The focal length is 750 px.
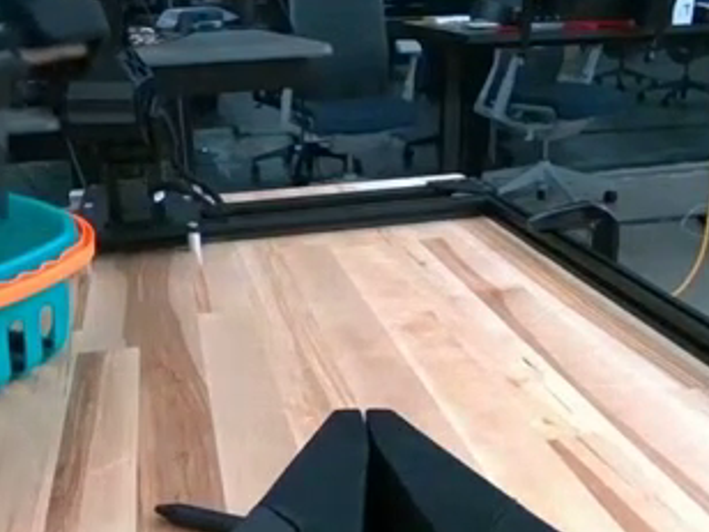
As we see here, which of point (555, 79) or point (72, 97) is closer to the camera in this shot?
point (72, 97)

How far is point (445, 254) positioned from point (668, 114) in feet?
14.070

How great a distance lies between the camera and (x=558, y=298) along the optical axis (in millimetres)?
633

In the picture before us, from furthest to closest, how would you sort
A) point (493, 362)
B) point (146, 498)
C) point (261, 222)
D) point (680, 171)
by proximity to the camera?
point (680, 171), point (261, 222), point (493, 362), point (146, 498)

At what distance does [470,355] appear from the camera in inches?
20.90

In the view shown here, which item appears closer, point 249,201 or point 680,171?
point 249,201

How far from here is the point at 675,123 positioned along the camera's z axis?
4565mm

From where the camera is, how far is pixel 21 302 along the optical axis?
1.451ft

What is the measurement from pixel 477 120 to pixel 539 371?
2.882 meters

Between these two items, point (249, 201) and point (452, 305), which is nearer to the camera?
point (452, 305)

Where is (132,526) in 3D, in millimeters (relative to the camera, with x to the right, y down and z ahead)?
(-109, 128, 351)

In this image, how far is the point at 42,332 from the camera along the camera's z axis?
480mm

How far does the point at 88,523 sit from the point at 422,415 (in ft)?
0.669

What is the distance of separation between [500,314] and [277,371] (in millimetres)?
196

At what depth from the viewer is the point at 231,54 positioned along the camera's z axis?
124.8 centimetres

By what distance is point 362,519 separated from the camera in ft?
0.235

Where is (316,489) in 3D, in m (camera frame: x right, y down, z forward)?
(-0.004, 0.023, 0.077)

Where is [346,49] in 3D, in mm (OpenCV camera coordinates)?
(-45, -928, 3295)

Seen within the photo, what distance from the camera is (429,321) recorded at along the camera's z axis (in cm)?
58.6

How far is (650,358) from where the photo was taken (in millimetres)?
530

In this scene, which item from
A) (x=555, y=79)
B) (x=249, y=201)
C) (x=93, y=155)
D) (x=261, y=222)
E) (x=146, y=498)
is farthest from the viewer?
(x=555, y=79)

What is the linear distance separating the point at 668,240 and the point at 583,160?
3.247 feet

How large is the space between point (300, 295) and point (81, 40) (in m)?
0.292
